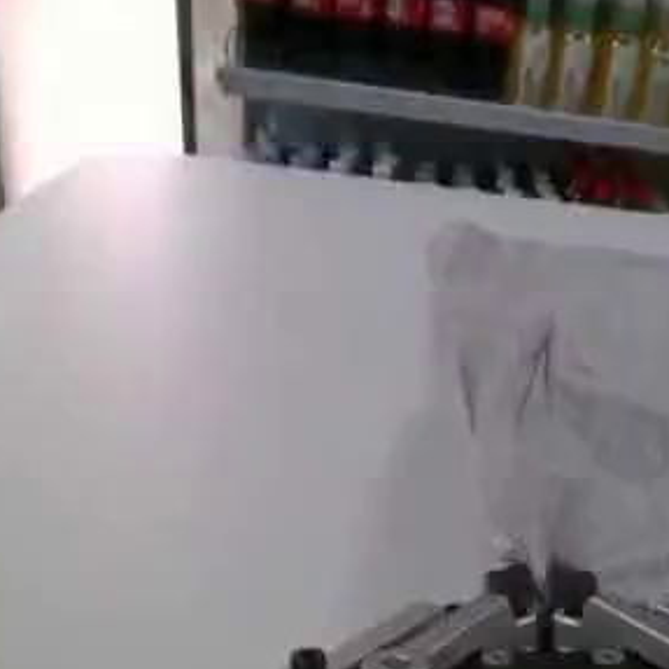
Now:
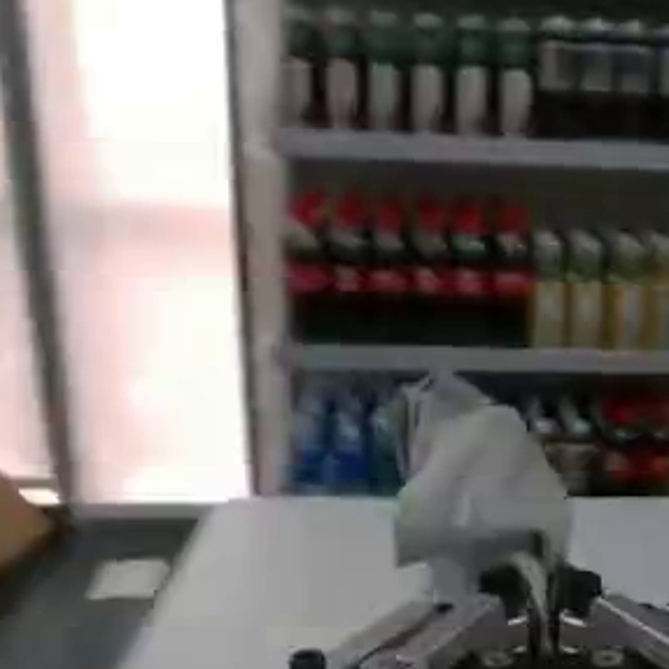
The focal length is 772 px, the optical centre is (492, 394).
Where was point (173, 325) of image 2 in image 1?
[116, 52]
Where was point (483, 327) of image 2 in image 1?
[455, 70]
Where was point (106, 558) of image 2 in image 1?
hidden
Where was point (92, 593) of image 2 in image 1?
hidden
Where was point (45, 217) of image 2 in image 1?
out of view
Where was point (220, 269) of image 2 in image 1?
out of view
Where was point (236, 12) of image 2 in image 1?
out of view
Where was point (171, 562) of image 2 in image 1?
hidden
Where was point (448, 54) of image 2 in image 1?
out of view
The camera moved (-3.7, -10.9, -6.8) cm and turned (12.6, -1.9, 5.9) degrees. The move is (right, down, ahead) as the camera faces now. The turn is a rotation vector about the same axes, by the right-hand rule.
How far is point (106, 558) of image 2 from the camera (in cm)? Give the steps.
Same point in image 1: hidden, so can't triangulate
Depth by eye ≈ 190.2 cm
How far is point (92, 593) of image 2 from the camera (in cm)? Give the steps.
Same point in image 1: hidden, so can't triangulate
Depth by eye ≈ 176.9 cm
